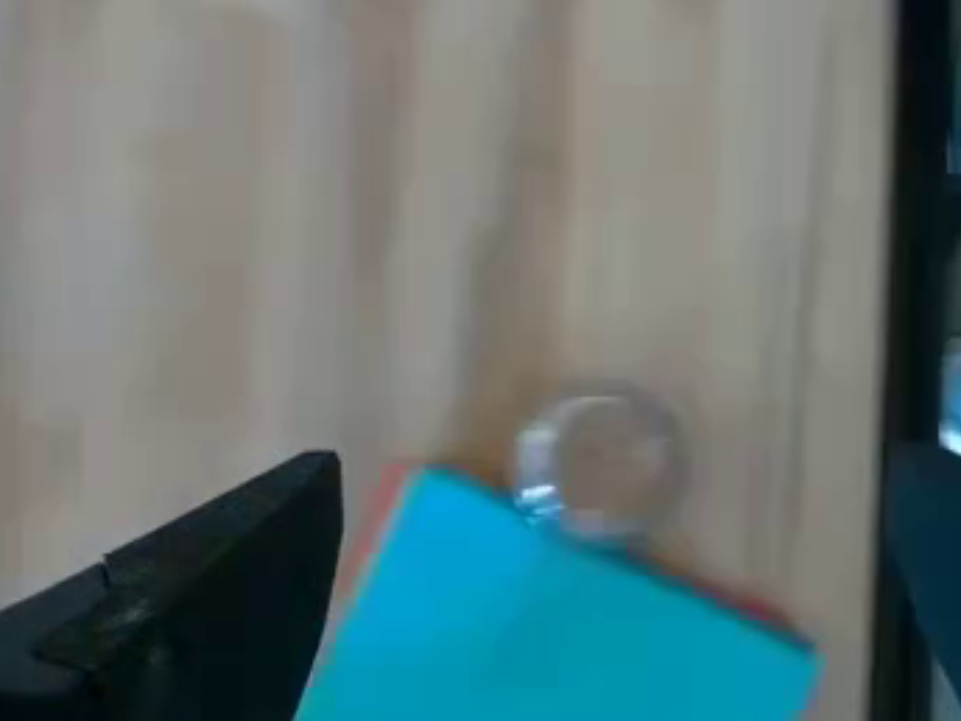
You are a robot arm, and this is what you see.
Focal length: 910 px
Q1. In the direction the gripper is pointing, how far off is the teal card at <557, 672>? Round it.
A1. 11 centimetres

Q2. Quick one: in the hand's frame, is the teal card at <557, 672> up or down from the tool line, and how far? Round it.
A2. down by 12 centimetres

